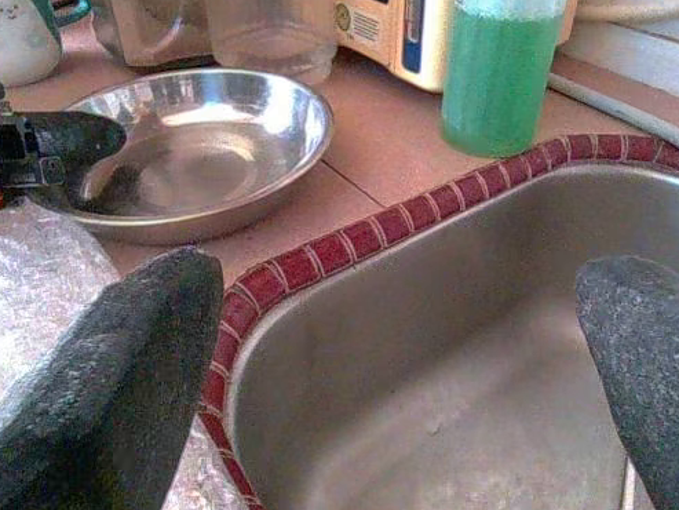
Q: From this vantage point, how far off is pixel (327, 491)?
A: 337 mm
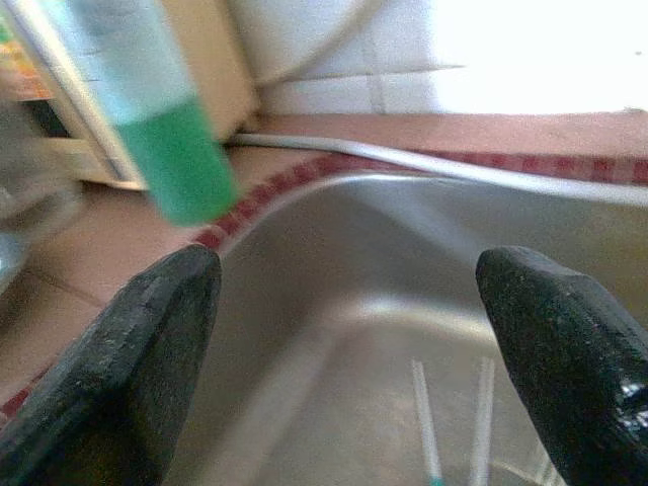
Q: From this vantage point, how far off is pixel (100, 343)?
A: 60 mm
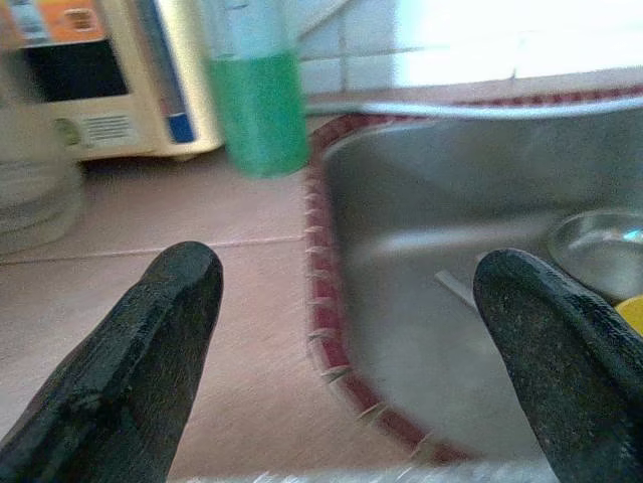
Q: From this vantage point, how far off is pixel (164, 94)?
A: 270 mm
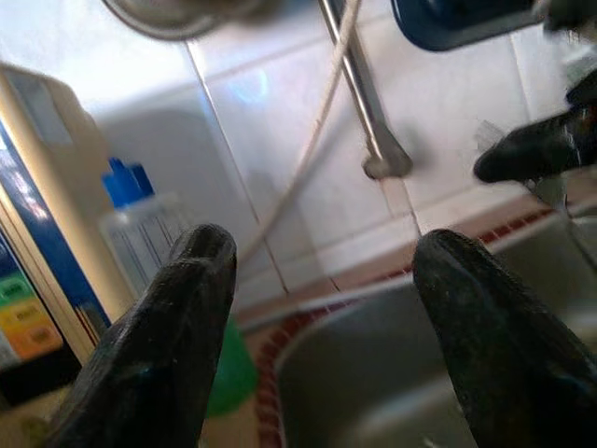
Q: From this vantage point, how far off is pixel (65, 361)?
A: 281 mm
